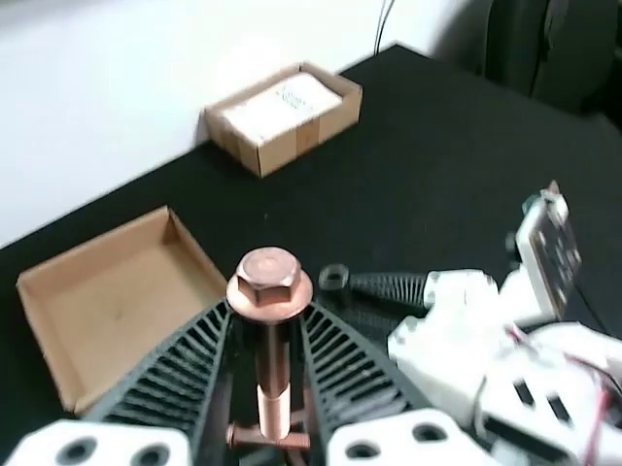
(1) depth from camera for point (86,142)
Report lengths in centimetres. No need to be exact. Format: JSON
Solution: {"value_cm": 52}
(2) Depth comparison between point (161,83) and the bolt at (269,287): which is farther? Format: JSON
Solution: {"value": "point (161,83)"}
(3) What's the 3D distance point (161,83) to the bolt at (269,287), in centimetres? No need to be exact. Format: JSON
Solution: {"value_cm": 50}
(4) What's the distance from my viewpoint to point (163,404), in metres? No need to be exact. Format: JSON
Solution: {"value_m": 0.09}
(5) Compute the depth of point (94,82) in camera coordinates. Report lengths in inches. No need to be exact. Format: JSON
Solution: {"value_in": 19}
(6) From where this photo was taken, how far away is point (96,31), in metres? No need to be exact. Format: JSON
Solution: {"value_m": 0.47}
